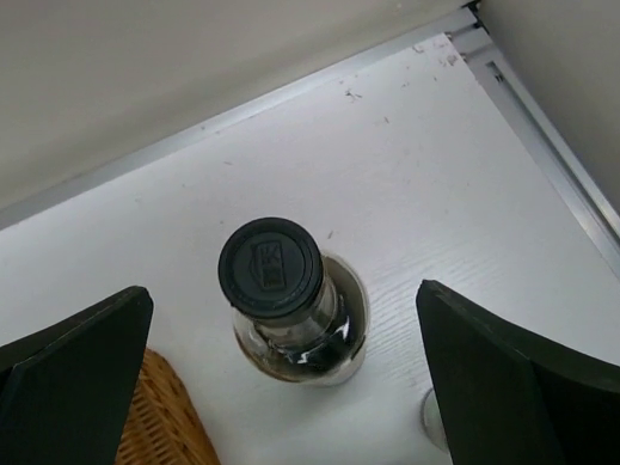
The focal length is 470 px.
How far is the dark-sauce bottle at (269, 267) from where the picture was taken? 5 inches
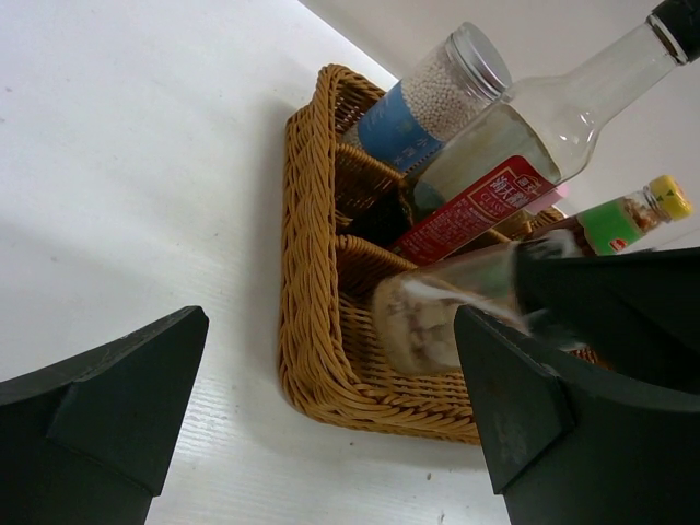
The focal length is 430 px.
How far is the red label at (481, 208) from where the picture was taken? 10 inches
